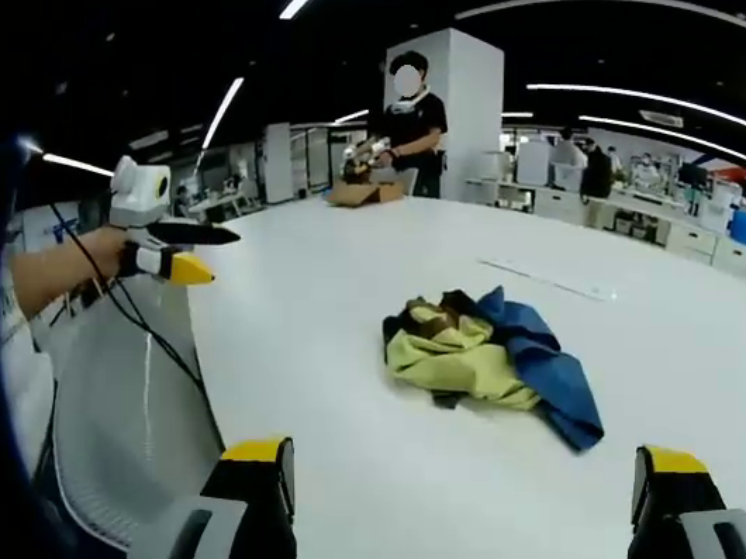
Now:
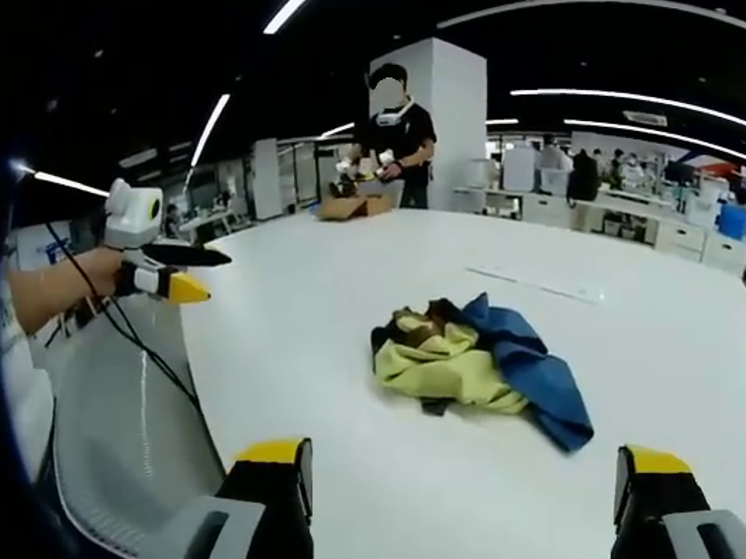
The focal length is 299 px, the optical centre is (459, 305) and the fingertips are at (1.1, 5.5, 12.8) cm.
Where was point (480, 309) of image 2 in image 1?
[496, 303]
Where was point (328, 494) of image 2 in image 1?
[332, 487]
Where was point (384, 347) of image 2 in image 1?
[397, 337]
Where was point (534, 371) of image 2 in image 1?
[547, 367]
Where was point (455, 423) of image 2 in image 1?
[466, 417]
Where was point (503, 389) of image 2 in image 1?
[516, 385]
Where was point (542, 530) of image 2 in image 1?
[550, 528]
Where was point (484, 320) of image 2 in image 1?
[500, 314]
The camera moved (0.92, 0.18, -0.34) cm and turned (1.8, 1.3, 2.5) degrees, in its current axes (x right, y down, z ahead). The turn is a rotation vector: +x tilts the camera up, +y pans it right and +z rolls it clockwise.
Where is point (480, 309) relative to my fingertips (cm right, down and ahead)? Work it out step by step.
Same point in image 1: (496, 303)
Lens distortion: small
Without the rotation = (496, 303) rotated by (-1.8, -1.3, -2.5) degrees = (489, 311)
Disparity in x = 489 − 480 = 9 px, too small to triangulate
Estimated depth ≈ 34.0 cm
Right of the camera = (x − centre x) × depth ÷ focal length = (480 − 459) × 34.0 ÷ 299 = 2.4 cm
Down from the camera = (y − centre y) × depth ÷ focal length = (309 − 305) × 34.0 ÷ 299 = 0.5 cm
From the fingertips = (right, down, depth) − fingertips = (2.4, 0.5, 34.0) − (1.1, 5.5, 12.8) = (1.3, -5.0, 21.2) cm
Between the fingers? no
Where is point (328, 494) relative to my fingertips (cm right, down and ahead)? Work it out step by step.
Same point in image 1: (332, 487)
Lens distortion: too large to triangulate
Estimated depth ≈ 19.4 cm
Right of the camera ≈ -10.8 cm
Down from the camera ≈ 15.7 cm
From the fingertips = (right, down, depth) − fingertips = (-10.8, 15.7, 19.4) − (1.1, 5.5, 12.8) = (-11.9, 10.2, 6.6) cm
Between the fingers? no
